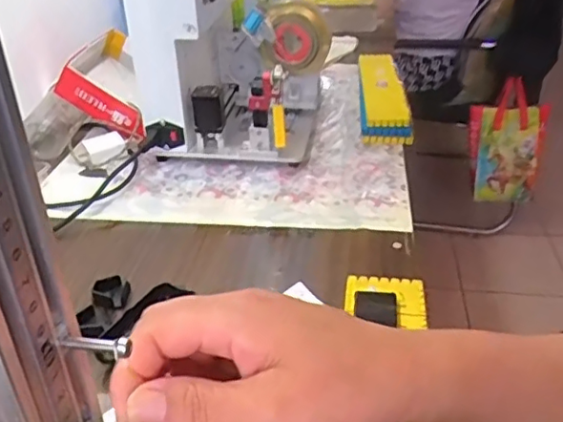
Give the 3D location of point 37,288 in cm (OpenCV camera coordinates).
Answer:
(-7.7, 2.5, 18.7)

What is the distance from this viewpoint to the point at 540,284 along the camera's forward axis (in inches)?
66.44

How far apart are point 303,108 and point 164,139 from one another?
0.251 meters

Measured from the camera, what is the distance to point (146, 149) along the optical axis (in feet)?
2.857

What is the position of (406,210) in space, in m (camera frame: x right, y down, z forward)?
(0.157, -0.001, 0.744)

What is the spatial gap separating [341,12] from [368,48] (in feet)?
0.326

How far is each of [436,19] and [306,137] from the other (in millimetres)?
631

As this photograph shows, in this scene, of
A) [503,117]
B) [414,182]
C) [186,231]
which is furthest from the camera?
[414,182]

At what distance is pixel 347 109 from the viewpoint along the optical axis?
3.419 ft

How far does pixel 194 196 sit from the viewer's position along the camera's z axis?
0.809 metres

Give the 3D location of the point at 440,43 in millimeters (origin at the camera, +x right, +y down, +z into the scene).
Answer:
(381, -402, 1418)

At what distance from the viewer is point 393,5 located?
1.441 meters

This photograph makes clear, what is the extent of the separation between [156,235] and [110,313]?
14.0 centimetres

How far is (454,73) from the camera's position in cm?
149.9

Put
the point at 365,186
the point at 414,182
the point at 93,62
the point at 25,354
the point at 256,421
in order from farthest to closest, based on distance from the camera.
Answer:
the point at 414,182 > the point at 93,62 > the point at 365,186 > the point at 256,421 > the point at 25,354

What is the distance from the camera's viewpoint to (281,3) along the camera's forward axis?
3.059 feet

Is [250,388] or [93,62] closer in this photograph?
[250,388]

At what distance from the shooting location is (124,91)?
1.070 metres

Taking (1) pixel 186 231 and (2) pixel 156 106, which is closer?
(1) pixel 186 231

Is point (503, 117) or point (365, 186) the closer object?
point (365, 186)

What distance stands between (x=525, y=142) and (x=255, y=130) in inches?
35.87

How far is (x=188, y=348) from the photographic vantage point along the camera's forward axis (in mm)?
249

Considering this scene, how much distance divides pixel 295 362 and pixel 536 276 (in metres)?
1.619
